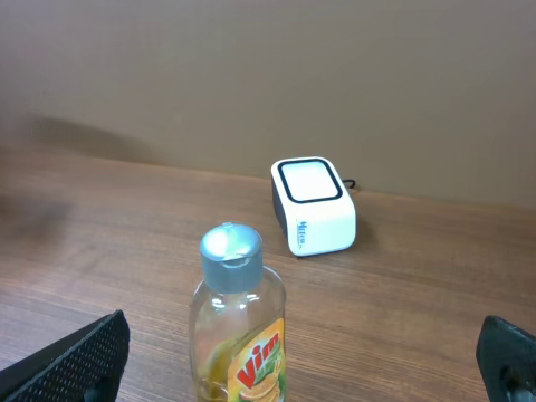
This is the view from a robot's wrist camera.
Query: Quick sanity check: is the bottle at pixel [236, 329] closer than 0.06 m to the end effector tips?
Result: no
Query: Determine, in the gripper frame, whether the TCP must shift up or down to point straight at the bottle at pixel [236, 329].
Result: down
